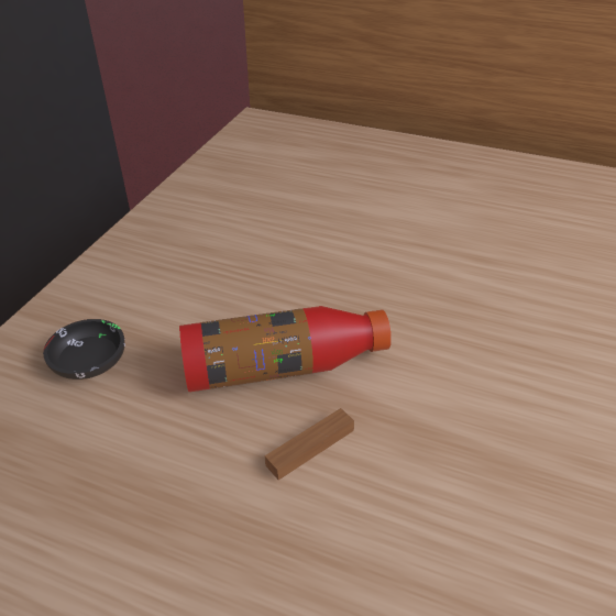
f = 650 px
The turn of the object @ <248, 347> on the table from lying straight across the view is 12°.
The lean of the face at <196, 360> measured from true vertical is 39°.
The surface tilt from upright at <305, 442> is 90°.
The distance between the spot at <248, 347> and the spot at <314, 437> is 0.076 metres.
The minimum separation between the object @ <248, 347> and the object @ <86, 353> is 0.046 metres.
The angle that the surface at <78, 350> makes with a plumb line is 90°.
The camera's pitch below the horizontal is 41°.
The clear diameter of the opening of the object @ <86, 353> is 0.053 metres.
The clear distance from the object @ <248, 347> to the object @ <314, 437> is 0.034 metres.
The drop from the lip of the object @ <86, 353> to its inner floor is 0.011 metres.
